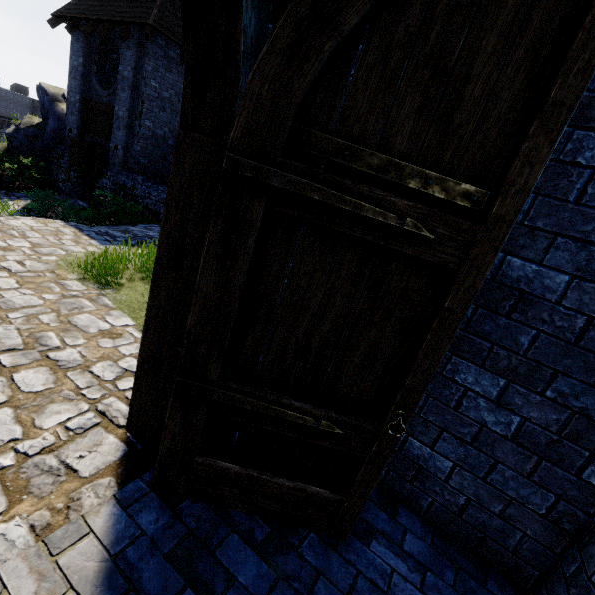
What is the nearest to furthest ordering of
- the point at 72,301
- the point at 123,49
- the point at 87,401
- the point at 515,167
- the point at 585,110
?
the point at 515,167 < the point at 585,110 < the point at 87,401 < the point at 72,301 < the point at 123,49

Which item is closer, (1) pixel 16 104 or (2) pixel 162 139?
(2) pixel 162 139

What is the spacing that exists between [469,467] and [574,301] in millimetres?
1332

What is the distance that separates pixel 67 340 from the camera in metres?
3.24

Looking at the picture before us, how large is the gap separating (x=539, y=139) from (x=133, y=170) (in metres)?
15.6

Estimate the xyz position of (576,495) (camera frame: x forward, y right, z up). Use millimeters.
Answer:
(2010, 1761, -1253)

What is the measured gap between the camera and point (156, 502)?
6.57 feet

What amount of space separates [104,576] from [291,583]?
1002mm

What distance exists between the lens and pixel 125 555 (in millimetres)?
1693

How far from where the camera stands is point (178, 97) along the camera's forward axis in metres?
14.2

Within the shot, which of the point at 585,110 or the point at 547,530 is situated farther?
the point at 547,530

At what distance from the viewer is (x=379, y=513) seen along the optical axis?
2450 mm

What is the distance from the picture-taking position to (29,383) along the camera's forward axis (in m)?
2.58

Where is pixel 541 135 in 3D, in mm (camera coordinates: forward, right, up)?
(1365, 1021, 677)

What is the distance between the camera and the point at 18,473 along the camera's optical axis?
75.8 inches

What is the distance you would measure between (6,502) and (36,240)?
5043 millimetres

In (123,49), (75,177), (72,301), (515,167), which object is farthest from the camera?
(75,177)

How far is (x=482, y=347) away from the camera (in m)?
2.19

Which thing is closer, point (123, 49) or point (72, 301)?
point (72, 301)

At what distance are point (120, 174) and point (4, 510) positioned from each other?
1511 centimetres

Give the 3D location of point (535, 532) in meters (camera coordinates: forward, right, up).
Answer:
(2.14, 1.61, -1.59)

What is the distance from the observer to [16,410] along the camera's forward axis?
2.32m

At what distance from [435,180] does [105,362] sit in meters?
3.21
